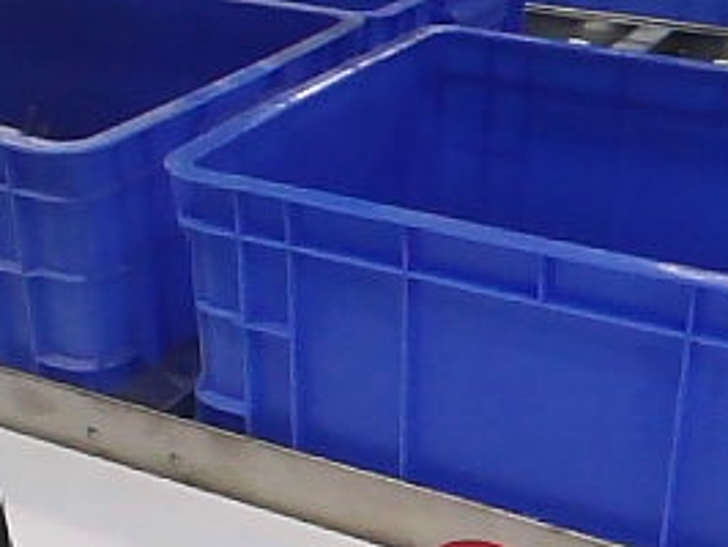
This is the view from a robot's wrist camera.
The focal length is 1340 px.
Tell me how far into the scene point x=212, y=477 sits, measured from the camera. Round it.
It's roughly 29 inches from the lens.
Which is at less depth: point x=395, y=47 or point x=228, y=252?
It looks like point x=228, y=252 is nearer.
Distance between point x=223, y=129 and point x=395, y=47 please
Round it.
Looks like 7 inches.
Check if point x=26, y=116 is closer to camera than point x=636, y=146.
No
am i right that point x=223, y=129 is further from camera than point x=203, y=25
No
